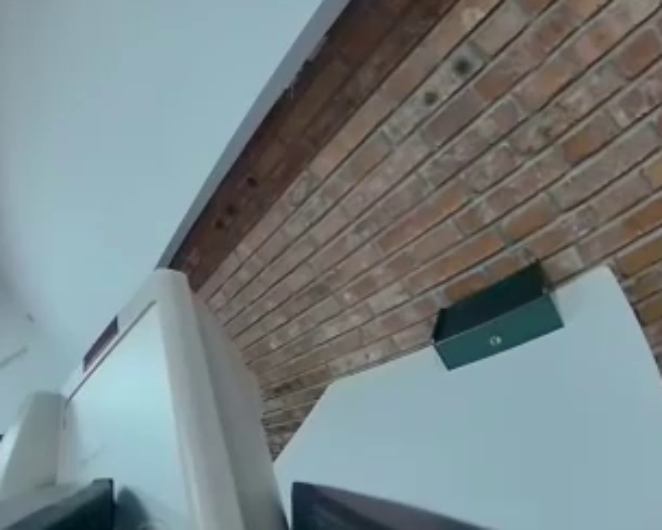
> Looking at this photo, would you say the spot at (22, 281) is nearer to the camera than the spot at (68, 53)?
no
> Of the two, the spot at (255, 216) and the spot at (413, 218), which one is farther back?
spot at (255, 216)
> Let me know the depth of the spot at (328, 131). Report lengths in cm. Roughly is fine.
76
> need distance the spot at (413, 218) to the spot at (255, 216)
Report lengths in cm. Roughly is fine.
42
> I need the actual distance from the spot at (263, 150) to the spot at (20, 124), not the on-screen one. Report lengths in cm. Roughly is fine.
113
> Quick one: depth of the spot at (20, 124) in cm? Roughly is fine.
95
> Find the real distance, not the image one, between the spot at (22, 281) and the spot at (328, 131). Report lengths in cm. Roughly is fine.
255
